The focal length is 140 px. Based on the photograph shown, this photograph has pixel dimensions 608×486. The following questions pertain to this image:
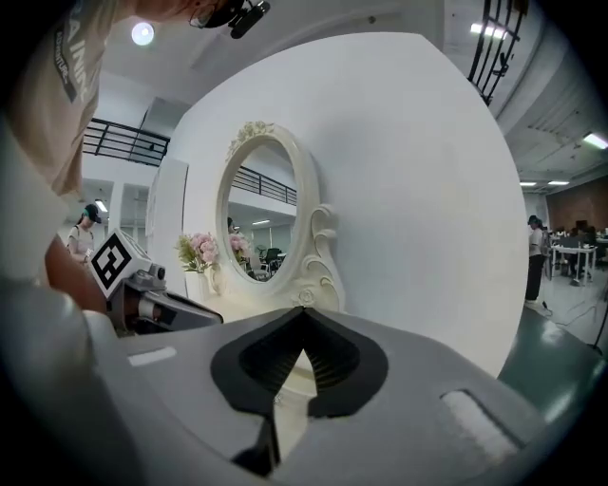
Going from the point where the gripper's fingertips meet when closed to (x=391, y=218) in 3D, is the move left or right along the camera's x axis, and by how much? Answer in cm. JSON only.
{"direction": "right", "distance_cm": 21.0}

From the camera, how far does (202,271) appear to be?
0.568 meters

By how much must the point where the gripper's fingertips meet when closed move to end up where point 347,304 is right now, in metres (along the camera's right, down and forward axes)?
(0.124, 0.123, 0.256)

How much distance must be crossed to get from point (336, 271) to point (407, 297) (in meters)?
0.183

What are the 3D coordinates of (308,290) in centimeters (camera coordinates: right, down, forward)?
(1.0, 13.2, 35.7)

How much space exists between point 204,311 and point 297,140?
0.464 meters

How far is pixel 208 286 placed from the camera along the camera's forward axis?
58.0 cm

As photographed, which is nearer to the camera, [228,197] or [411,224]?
[411,224]

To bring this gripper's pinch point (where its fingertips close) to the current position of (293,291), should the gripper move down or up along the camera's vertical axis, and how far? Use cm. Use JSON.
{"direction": "down", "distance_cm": 9.6}

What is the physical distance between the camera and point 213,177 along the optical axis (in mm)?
730

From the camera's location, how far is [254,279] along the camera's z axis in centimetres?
55.8

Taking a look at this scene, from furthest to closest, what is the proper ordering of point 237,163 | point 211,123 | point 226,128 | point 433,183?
point 211,123, point 226,128, point 237,163, point 433,183

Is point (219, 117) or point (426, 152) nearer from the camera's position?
point (426, 152)

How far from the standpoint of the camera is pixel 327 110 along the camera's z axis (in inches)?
14.44

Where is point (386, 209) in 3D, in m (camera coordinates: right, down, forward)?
(0.192, -0.071, 0.308)

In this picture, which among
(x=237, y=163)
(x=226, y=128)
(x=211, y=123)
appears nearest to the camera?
(x=237, y=163)

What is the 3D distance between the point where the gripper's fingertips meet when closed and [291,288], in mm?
305

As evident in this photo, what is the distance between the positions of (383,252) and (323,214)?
168 mm

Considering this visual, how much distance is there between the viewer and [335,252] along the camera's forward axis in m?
0.375

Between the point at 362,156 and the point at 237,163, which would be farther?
the point at 237,163

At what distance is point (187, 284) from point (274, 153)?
48.58 inches

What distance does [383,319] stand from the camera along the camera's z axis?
0.309 metres

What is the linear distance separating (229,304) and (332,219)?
21.43 inches

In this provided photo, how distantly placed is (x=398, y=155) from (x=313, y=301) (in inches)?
16.68

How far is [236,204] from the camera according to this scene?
635 millimetres

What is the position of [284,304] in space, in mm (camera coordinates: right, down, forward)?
(-60, 197, 413)

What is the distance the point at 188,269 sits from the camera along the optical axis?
1.735 feet
